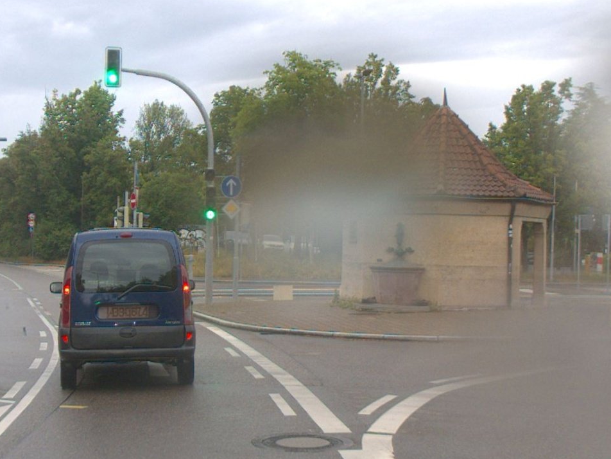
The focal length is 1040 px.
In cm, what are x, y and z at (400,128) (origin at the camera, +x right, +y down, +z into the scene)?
(474, -485, 5275)

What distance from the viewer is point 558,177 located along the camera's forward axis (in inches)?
2043

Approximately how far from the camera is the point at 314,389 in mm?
11956

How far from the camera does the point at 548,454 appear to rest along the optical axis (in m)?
8.51

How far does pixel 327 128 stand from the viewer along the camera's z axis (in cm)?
5732

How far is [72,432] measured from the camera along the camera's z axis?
9084mm

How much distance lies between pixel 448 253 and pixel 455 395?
12982mm

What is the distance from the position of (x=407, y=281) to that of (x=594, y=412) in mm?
13267

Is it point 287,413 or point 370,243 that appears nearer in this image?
point 287,413

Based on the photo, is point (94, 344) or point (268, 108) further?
point (268, 108)

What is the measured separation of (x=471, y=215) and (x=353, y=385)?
1315 centimetres

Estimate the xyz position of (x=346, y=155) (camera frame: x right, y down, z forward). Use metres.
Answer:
(2.10, -3.58, 53.19)

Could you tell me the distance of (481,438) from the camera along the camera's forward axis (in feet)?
30.1

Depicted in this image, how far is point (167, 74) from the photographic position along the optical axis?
28749 mm

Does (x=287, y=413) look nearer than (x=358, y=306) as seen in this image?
Yes

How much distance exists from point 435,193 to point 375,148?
2736 centimetres

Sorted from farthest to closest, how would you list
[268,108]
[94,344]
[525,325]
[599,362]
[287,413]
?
[268,108] → [525,325] → [599,362] → [94,344] → [287,413]

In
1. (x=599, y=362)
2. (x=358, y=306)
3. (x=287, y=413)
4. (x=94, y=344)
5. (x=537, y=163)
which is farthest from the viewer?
(x=537, y=163)

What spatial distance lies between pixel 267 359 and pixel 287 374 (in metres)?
2.28

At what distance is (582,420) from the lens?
1050 cm

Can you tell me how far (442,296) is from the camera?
80.8ft

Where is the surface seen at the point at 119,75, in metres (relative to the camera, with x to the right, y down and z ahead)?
(-5.11, -4.04, 28.33)

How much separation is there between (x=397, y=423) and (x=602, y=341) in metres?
11.0
